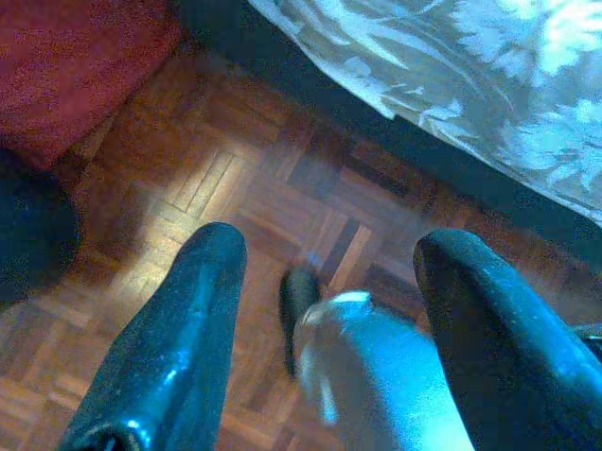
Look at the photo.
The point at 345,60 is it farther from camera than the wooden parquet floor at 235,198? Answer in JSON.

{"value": false}

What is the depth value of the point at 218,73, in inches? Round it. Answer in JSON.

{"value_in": 25}

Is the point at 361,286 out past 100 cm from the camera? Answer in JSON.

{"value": false}

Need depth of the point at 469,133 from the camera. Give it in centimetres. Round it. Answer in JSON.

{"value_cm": 43}

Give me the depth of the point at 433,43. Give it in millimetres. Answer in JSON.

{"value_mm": 322}

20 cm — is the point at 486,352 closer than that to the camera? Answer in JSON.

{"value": true}

